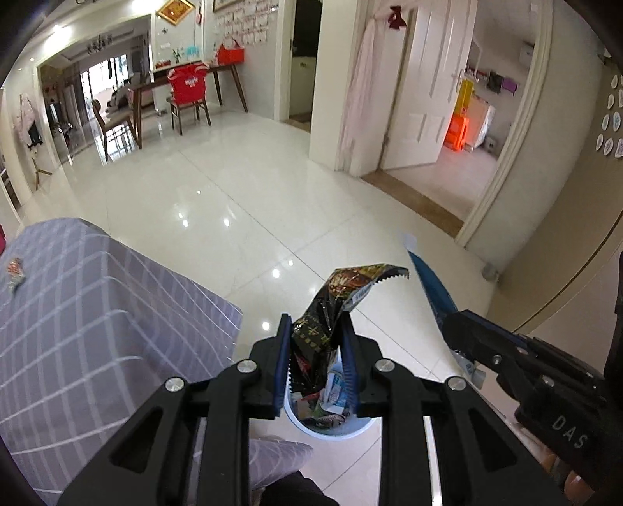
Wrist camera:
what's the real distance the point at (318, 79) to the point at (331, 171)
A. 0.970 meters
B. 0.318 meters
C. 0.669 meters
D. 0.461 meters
C.
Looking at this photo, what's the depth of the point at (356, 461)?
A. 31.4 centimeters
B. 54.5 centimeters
B.
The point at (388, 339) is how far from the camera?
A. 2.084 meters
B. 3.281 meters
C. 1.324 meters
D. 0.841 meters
D.
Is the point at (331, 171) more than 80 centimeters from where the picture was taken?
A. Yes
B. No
A.
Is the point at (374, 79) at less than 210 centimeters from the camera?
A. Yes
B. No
A.
